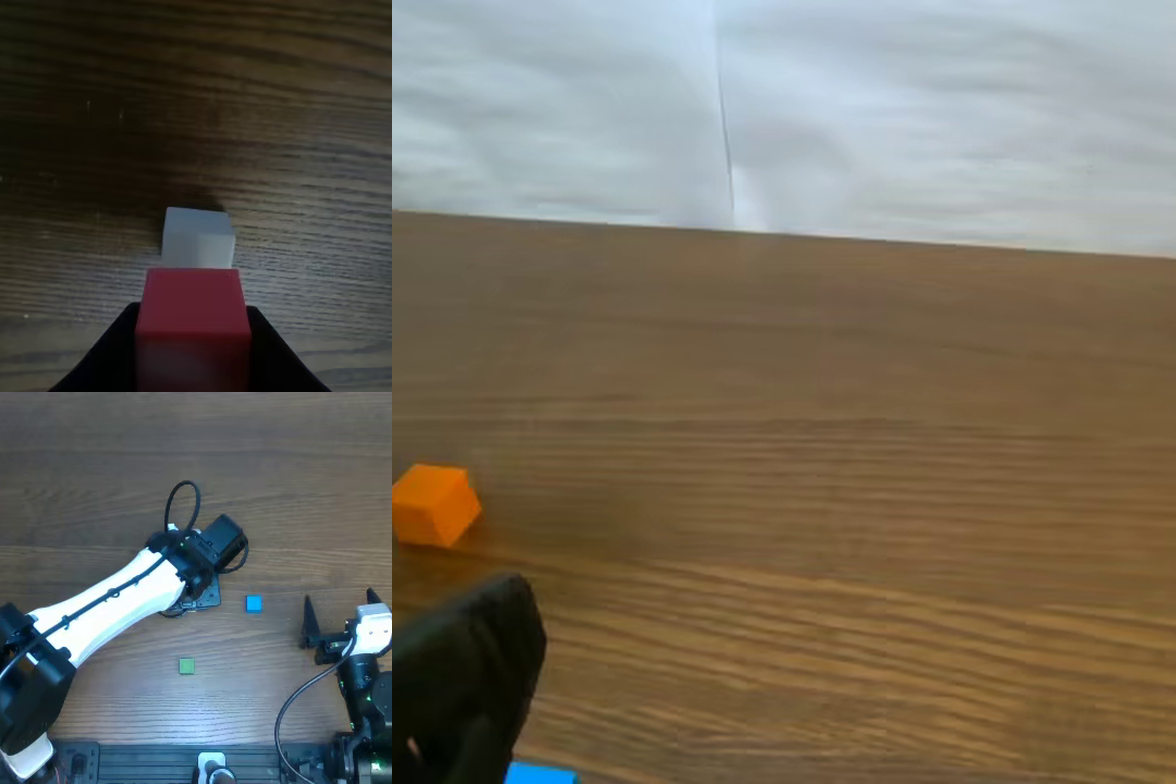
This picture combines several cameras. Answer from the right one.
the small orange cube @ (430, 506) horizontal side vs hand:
Left
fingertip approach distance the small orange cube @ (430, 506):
179 millimetres
